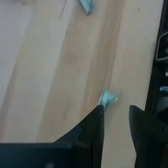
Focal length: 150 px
### Exercise: find the lateral displacement from the fingertips to the edge sachet seen at x=108, y=98.
left: 4 mm

### How far past the fingertips, in the pointing direction, is the edge sachet seen at x=108, y=98?
92 mm

